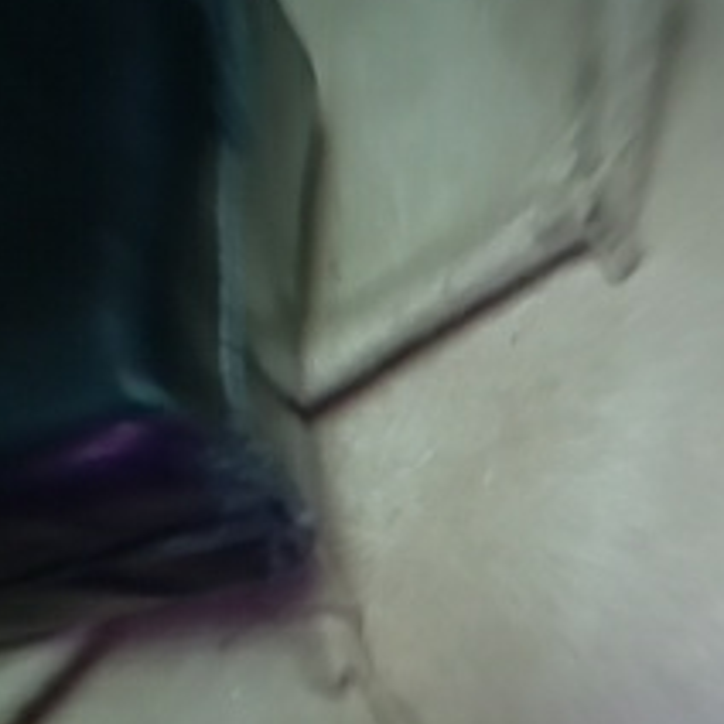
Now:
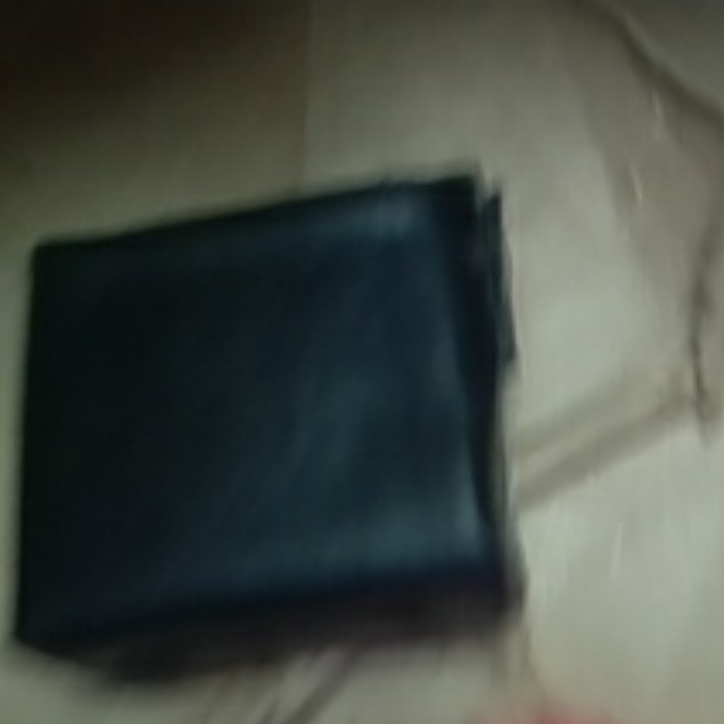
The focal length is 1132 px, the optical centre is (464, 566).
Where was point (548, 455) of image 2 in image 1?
[376, 327]
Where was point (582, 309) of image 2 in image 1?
[424, 122]
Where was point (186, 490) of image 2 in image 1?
out of view
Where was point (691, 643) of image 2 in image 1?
[611, 597]
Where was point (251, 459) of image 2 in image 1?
out of view
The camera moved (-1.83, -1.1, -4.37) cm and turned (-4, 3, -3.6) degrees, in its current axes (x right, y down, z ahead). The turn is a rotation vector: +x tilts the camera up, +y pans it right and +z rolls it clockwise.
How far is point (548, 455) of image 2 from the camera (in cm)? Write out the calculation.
Match in image 1: (376, 327)
Lens distortion: small
Corrected for the turn = (376, 327) rotated by (4, -3, 3.6) degrees = (332, 235)
Disparity in y = 235 - 455 = -220 px
Pixels from centre = 235 - 566 = -331 px
Depth = (focal length * move down - pixels from centre * move ahead) / disparity = (1132 * (-1.1) - (-331) * (-4.37)) / (-220) = (-1245.2 - 1446.47) / (-220) = -2691.67 / (-220) = 12.2 cm
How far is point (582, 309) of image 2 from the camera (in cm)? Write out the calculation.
Match in image 1: (424, 122)
Lens distortion: small
Corrected for the turn = (424, 122) rotated by (4, -3, 3.6) degrees = (394, 23)
Disparity in y = 23 - 309 = -286 px
Pixels from centre = 23 - 566 = -543 px
Depth = (focal length * move down - pixels from centre * move ahead) / disparity = (1132 * (-1.1) - (-543) * (-4.37)) / (-286) = (-1245.2 - 2372.91) / (-286) = -3618.11 / (-286) = 12.7 cm
